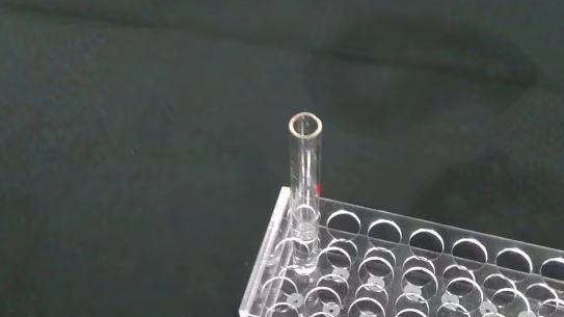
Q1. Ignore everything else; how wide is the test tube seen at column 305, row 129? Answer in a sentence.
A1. I'd say 1.5 cm.

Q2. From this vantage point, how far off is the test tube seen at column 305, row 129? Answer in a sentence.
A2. That's 31.3 cm.

